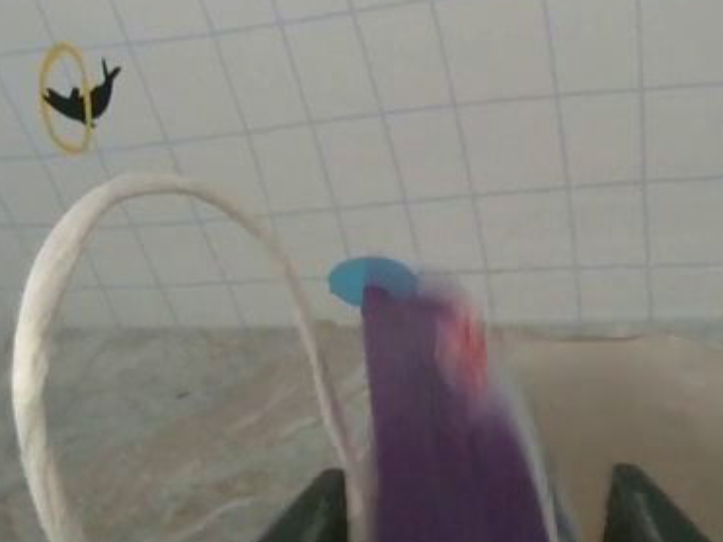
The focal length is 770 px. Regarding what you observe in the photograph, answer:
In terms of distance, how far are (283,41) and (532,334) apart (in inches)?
12.71

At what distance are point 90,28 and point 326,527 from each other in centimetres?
65.8

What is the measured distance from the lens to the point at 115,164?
733 millimetres

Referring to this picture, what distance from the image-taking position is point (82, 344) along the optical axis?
82.3cm

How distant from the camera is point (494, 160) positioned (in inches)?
23.55

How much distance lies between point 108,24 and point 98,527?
393 mm

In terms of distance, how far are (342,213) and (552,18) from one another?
25.4 cm

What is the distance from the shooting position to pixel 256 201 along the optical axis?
702 mm

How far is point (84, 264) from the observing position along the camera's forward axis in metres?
0.824

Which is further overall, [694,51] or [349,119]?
[349,119]

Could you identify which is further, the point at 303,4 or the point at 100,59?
the point at 100,59

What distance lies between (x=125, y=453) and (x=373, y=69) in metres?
0.367

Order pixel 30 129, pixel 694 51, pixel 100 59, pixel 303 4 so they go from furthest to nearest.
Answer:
1. pixel 30 129
2. pixel 100 59
3. pixel 303 4
4. pixel 694 51

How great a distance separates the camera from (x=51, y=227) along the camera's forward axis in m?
0.810

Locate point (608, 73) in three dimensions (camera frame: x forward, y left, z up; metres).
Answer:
(0.526, -0.178, 0.143)

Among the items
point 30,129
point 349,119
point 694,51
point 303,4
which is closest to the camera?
point 694,51

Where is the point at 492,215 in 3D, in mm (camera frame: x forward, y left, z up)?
(626, -109, 46)

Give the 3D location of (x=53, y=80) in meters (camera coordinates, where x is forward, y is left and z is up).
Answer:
(0.701, 0.268, 0.168)

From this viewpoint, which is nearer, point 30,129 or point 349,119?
point 349,119

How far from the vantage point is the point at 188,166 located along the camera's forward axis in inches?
27.80

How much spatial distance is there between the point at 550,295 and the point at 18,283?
1.891ft

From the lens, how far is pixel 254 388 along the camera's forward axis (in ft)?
2.215

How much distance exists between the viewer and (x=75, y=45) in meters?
0.671
